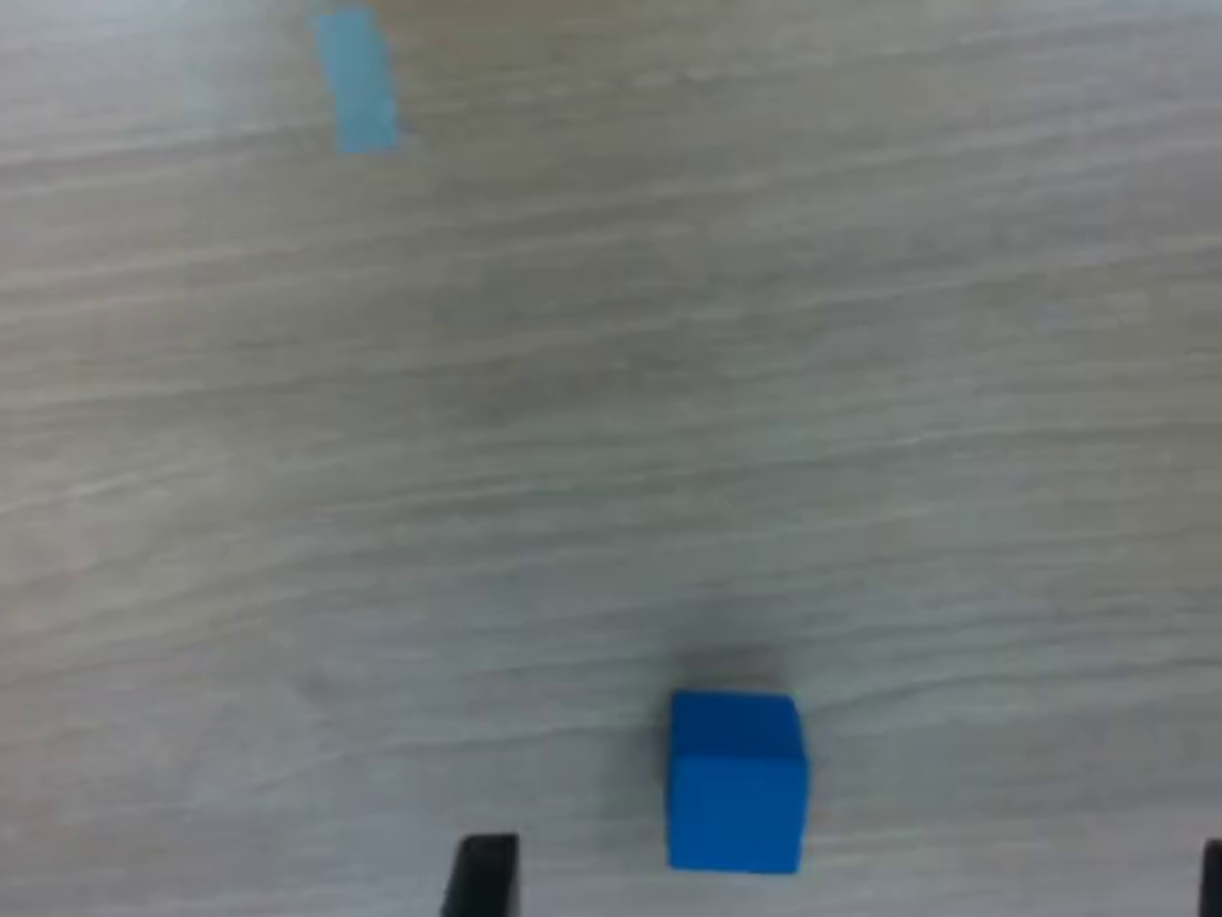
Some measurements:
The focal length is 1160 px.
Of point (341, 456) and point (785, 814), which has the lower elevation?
point (341, 456)
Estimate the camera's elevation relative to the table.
21.5cm
